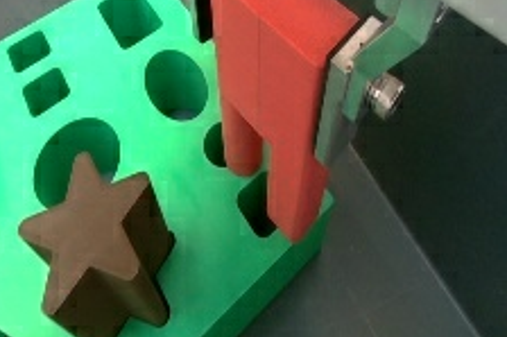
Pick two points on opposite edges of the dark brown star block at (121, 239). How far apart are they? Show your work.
Physical size ≈ 5.0 cm
Edge pixels: (51, 271), (163, 221)
Size in pixels = √((163 - 51)² + (271 - 221)²) = 123 px
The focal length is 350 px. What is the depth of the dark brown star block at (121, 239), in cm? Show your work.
Depth = focal length × physical size / size in pixels = 350 × 5.0 / 123 = 14.2 cm
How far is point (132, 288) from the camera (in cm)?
13.7
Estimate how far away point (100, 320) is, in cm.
15.4
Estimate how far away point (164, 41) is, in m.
0.261
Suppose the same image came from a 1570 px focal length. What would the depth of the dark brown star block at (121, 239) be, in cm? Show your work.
Depth = focal length × physical size / size in pixels = 1570 × 5.0 / 123 = 63.8 cm
